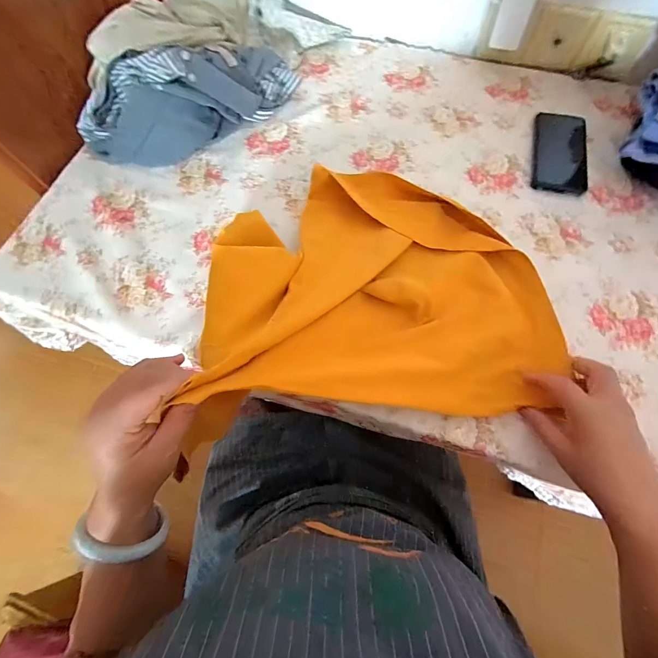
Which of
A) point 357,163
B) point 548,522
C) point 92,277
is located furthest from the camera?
point 548,522

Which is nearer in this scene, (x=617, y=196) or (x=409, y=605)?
(x=409, y=605)

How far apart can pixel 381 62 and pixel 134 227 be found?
1.756ft

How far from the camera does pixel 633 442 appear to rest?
294mm

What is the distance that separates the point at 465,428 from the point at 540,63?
0.67 metres

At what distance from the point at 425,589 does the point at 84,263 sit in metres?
0.57

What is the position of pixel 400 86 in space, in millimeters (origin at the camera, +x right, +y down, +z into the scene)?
(127, -431, 584)

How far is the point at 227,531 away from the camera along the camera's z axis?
487mm

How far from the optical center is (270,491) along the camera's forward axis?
0.53 m

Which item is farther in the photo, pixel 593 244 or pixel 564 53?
pixel 564 53

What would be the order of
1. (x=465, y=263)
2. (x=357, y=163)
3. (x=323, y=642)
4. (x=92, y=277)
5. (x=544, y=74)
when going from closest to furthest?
(x=323, y=642) < (x=465, y=263) < (x=92, y=277) < (x=357, y=163) < (x=544, y=74)

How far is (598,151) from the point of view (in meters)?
0.52

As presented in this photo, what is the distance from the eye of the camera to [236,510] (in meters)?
0.50

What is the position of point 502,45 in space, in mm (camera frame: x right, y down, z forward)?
(294, -481, 553)

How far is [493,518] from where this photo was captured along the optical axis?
3.229 feet

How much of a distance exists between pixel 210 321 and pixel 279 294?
0.08 meters

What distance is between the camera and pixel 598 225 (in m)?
0.46

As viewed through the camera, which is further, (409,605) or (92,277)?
(92,277)

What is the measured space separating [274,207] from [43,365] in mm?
1286

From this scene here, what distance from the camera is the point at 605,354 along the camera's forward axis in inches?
15.33

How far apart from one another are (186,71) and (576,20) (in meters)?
0.62

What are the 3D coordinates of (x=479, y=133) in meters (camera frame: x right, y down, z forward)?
(0.247, -0.320, 0.532)

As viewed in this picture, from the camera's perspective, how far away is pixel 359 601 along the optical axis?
0.770 feet
